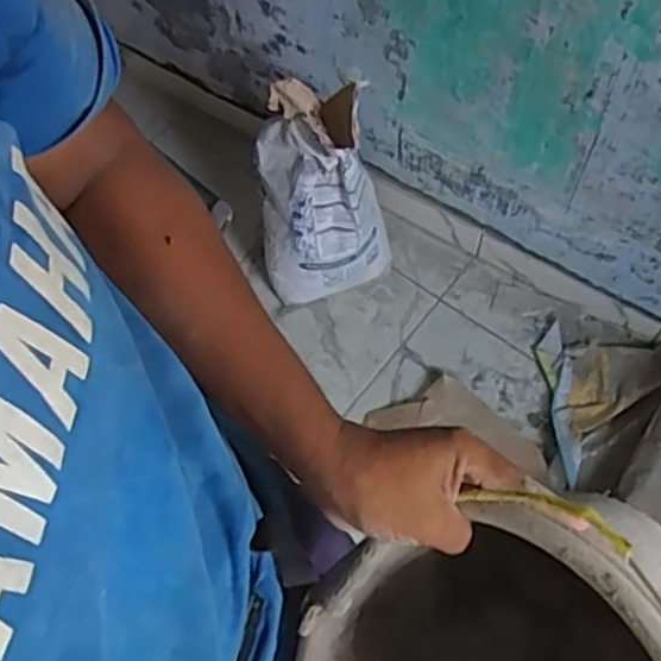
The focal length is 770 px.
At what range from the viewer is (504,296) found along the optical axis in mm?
1659

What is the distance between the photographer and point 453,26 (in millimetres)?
1232

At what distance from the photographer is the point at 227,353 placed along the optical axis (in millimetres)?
433

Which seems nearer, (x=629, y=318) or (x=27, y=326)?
(x=27, y=326)

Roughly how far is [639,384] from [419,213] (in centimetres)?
58.2

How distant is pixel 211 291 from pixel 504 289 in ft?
4.299

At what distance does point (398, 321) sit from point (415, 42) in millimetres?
581

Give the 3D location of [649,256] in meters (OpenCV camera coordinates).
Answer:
(0.574, -0.134, 1.369)

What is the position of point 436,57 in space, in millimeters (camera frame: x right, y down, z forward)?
(183, -468, 1308)

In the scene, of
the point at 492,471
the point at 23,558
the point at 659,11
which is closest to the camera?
the point at 23,558

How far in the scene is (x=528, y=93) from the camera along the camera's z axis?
124.3 cm

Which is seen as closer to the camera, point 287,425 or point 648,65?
point 287,425

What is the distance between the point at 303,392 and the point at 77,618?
0.179 meters

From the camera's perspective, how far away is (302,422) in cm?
42.2

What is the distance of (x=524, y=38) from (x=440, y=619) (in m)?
0.911

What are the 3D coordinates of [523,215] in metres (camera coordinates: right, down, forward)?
(0.376, -0.224, 1.488)

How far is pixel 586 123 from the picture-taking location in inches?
48.03

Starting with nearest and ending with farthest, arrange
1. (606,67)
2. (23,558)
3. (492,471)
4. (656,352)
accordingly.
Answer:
(23,558) < (492,471) < (606,67) < (656,352)

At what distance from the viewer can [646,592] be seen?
0.381 m

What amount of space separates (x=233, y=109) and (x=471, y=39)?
789 mm

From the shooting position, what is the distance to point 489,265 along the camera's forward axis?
5.501 feet

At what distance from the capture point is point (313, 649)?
0.513 metres

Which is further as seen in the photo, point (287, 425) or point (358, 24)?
point (358, 24)
